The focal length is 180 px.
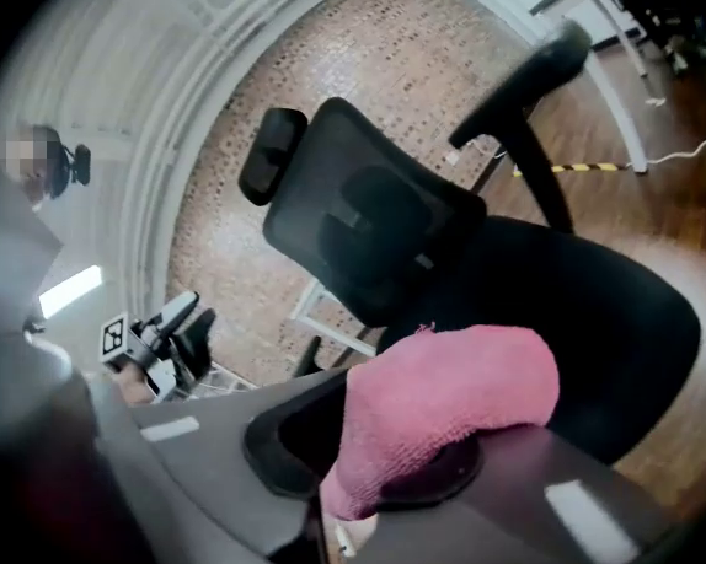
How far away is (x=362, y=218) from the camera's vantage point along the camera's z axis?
0.455 metres

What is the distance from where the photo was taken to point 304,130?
484 millimetres

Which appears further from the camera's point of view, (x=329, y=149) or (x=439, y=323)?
(x=329, y=149)

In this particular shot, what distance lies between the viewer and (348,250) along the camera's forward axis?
0.501 meters

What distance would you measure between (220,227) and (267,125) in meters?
1.401

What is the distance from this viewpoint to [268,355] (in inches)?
79.57

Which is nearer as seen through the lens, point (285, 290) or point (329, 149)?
point (329, 149)

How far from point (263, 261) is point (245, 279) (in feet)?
0.963

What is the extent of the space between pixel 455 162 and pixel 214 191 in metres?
2.126

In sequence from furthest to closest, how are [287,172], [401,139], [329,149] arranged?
[401,139], [287,172], [329,149]

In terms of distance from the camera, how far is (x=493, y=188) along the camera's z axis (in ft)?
3.782

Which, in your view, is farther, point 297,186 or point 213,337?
point 213,337

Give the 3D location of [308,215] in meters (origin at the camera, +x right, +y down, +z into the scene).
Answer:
(-0.136, -0.198, 0.531)

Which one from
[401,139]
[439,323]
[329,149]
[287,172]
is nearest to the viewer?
[439,323]

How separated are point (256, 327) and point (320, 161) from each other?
189.6cm

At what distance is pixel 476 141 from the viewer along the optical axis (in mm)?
1162

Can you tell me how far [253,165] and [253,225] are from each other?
1.087 meters

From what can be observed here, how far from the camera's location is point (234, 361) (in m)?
2.107

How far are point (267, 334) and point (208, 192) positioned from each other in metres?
1.537

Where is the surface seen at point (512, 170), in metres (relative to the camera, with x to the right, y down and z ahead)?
(1.218, -0.874, 1.001)

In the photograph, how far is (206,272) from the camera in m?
1.667

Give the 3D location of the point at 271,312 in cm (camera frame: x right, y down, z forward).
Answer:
(-83.1, 31.1, 180.1)

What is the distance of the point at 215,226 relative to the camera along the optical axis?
4.913 ft
